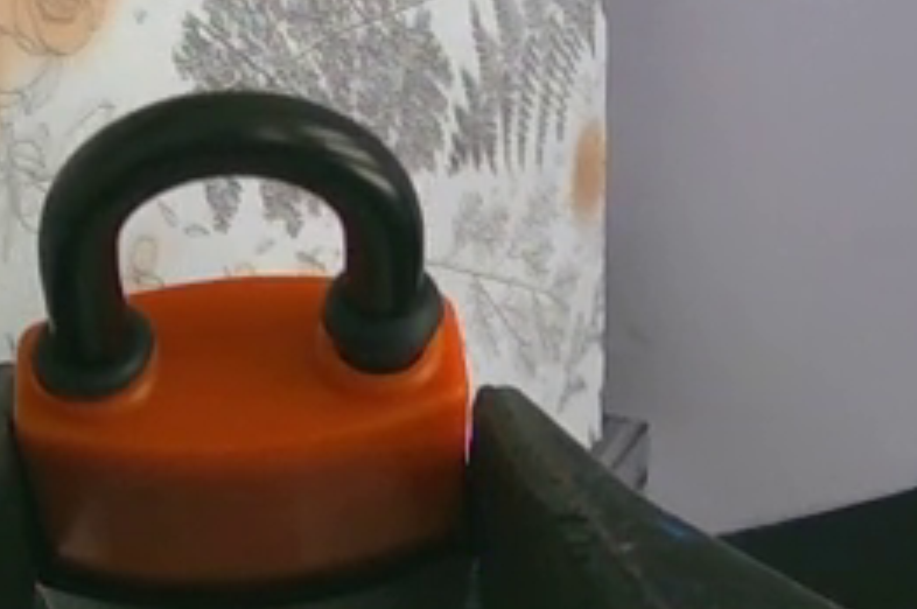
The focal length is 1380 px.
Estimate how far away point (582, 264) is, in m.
0.55
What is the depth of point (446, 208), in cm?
42.1
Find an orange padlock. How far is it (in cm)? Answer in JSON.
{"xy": [246, 442], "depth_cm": 12.1}
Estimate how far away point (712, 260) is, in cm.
58.0
